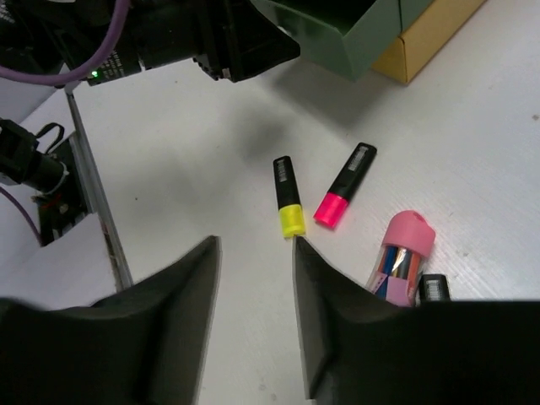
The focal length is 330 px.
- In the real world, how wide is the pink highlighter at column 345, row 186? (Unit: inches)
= 1.1
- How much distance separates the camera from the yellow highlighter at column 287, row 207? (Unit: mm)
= 380
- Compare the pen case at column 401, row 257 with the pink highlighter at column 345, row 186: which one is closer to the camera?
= pen case
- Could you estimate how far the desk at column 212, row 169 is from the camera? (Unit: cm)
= 47.4
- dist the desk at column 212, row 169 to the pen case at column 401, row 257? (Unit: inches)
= 11.4
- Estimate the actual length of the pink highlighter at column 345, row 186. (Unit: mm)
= 107
